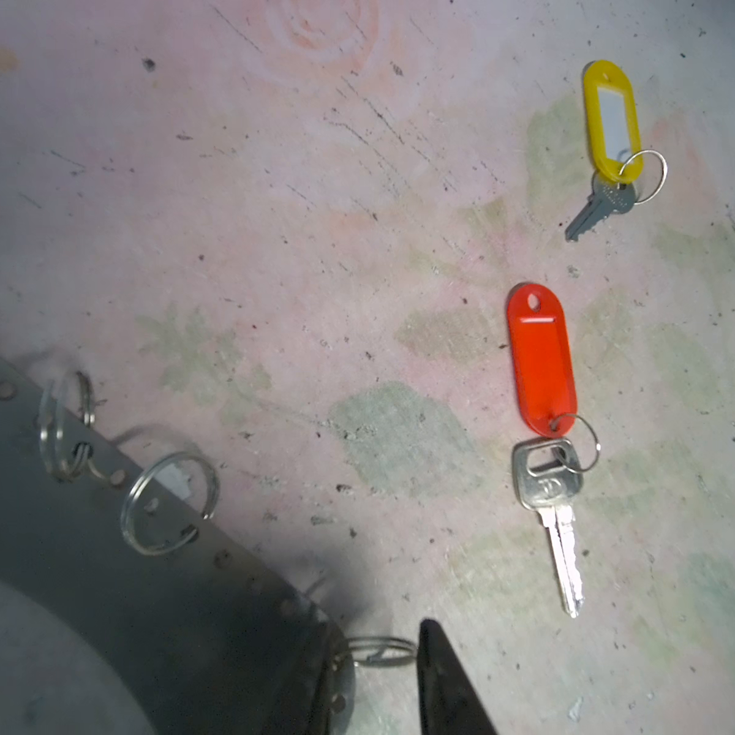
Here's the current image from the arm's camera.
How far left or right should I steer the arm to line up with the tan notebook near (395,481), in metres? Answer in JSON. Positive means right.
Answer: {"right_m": null}
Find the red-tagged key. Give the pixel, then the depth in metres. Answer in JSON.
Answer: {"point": [542, 363], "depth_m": 0.137}
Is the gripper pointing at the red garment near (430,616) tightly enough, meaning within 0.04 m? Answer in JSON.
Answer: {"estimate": null}
